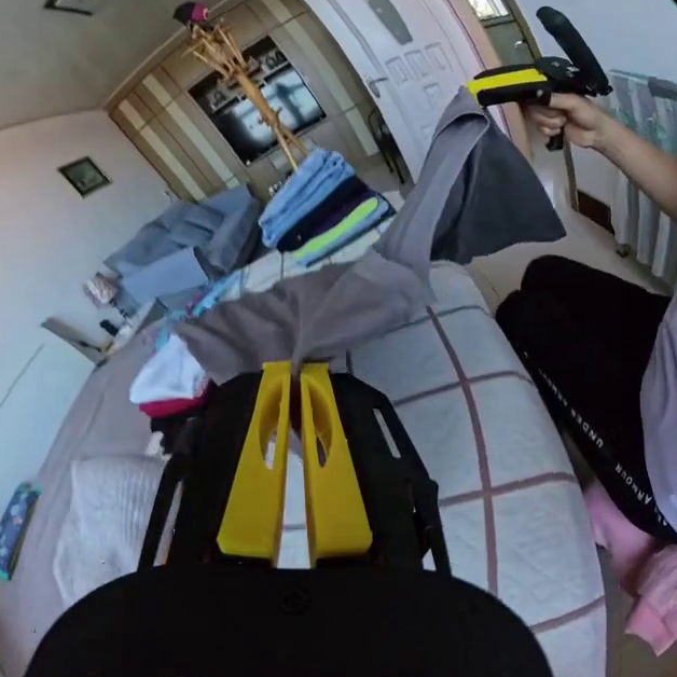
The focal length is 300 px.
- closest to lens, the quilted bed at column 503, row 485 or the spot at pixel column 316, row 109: the quilted bed at column 503, row 485
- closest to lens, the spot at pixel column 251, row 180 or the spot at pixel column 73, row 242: the spot at pixel column 73, row 242
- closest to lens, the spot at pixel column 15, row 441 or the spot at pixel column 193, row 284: the spot at pixel column 15, row 441
